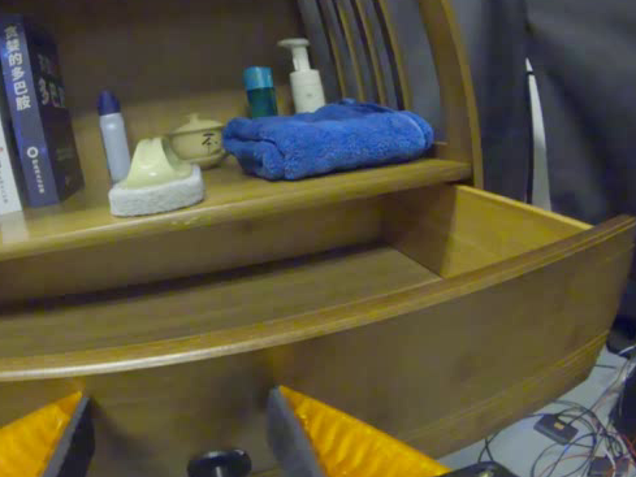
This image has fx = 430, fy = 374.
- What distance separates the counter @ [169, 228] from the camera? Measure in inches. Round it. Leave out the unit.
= 11
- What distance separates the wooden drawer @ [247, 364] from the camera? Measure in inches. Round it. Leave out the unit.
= 6
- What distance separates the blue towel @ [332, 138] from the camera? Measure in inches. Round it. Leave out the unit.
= 14
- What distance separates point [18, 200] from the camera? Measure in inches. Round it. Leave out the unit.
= 16
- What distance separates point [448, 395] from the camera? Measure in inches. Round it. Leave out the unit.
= 7
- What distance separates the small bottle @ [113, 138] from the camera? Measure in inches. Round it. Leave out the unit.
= 19
